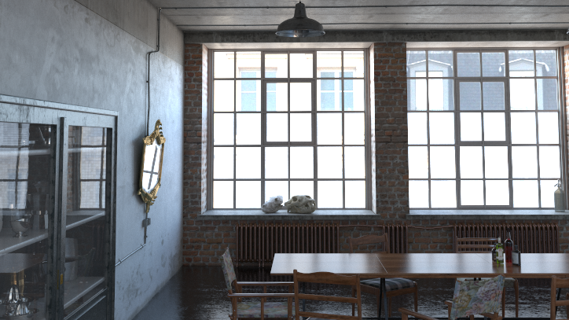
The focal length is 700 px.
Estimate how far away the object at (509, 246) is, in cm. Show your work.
Edges: (509, 231), (509, 264)
True span ≈ 31.3 cm
Span in the image = 264 − 231 = 33 px
Distance = focal length × true span ÷ span in the image = 700 × 31.3 ÷ 33 = 663.9 cm
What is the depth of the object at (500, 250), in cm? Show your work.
Edges: (499, 237), (499, 263)
True span ≈ 25.1 cm
Span in the image = 263 − 237 = 26 px
Distance = focal length × true span ÷ span in the image = 700 × 25.1 ÷ 26 = 675.8 cm
